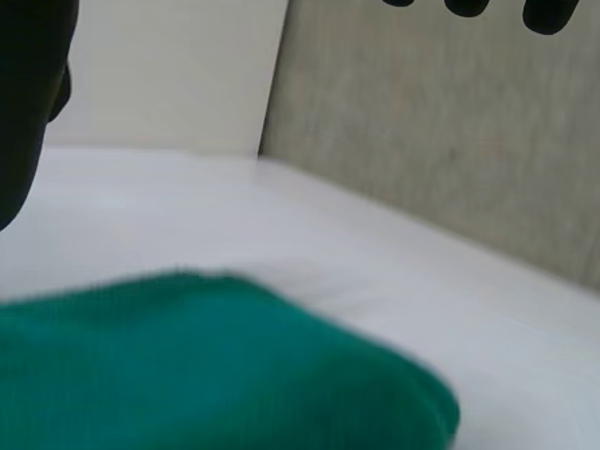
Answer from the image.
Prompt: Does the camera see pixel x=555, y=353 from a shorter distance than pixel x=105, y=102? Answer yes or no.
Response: Yes.

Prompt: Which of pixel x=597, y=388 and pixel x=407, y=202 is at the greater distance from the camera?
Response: Pixel x=407, y=202.

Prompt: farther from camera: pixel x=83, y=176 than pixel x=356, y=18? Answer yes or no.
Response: No.

